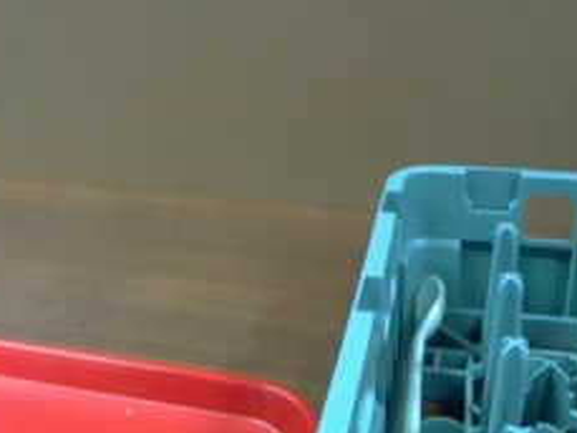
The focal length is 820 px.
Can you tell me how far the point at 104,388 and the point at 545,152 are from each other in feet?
1.18

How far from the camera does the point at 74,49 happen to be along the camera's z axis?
2.189ft

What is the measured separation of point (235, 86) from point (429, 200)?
0.822ft

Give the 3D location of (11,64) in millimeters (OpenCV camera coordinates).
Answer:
(-227, -125, 687)

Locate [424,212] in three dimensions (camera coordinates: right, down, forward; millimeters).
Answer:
(74, -2, 442)

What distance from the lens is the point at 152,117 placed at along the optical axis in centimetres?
67.2

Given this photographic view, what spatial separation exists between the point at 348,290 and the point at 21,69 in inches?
13.62

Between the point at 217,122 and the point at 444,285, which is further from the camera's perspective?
the point at 217,122

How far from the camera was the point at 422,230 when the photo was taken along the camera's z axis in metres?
0.45

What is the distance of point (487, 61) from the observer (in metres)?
0.58

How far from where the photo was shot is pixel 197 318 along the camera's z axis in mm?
507

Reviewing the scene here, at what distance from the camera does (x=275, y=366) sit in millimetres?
459

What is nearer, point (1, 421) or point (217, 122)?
point (1, 421)

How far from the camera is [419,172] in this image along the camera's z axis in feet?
1.44

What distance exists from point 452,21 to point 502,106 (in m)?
0.07

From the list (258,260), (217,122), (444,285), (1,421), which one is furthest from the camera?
(217,122)

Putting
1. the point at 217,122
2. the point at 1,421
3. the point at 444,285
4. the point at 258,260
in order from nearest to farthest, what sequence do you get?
the point at 1,421 < the point at 444,285 < the point at 258,260 < the point at 217,122

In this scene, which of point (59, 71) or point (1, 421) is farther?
point (59, 71)

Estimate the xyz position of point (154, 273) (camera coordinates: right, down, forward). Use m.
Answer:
(-0.090, 0.039, 0.562)

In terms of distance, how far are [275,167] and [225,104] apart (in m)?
0.06

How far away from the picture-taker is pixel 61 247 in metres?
0.60

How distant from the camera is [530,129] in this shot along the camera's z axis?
597mm

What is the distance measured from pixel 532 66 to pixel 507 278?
231 mm
